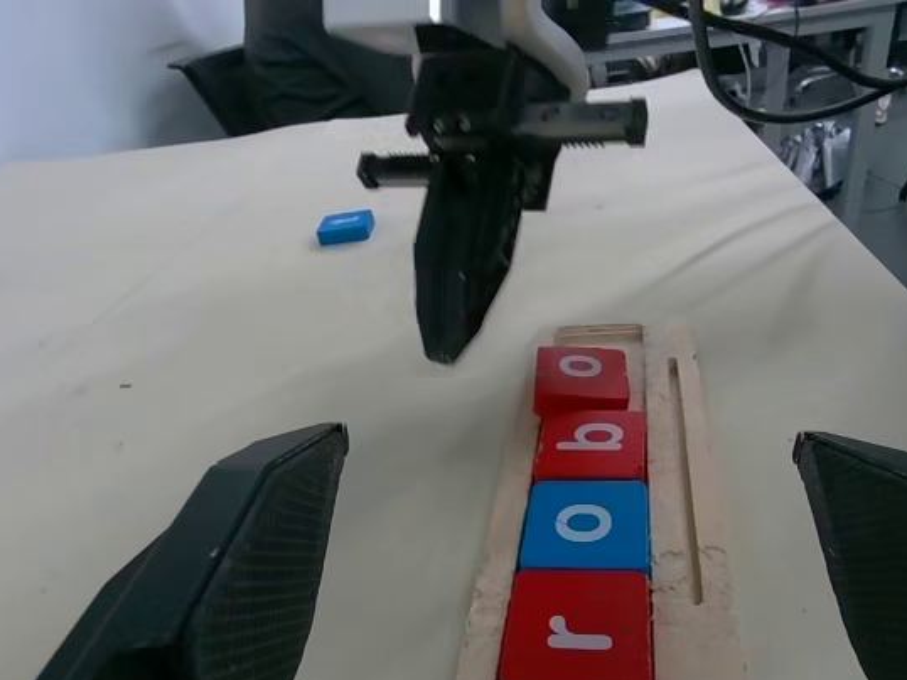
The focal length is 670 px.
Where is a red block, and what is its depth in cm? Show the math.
Location: (579, 625)
Opposite edges: (504, 639), (651, 639)
Span in the image = 651 - 504 = 147 px
Real span: about 2.9 cm
Depth = focal length * real span / span in the image = 670 * 2.9 / 147 = 13.2 cm
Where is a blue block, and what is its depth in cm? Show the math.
Location: (582, 523)
Opposite edges: (525, 527), (648, 527)
Span in the image = 648 - 525 = 123 px
Real span: about 2.9 cm
Depth = focal length * real span / span in the image = 670 * 2.9 / 123 = 15.8 cm
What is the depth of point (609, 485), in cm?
16.8
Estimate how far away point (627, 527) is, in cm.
15.5
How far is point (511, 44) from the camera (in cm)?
20.2
